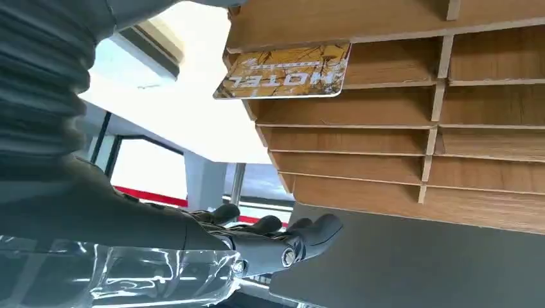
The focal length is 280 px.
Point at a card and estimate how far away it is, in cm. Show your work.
Position in the image: (286, 70)
Endpoints: (227, 73), (345, 69)
Span in the image = √((345 - 227)² + (73 - 69)²) = 118 px
Actual span ≈ 5.3 cm
Distance from the camera = focal length × actual span / span in the image = 280 × 5.3 / 118 = 12.6 cm
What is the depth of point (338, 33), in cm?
12.1
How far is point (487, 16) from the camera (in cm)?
10.1
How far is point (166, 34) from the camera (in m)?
0.269
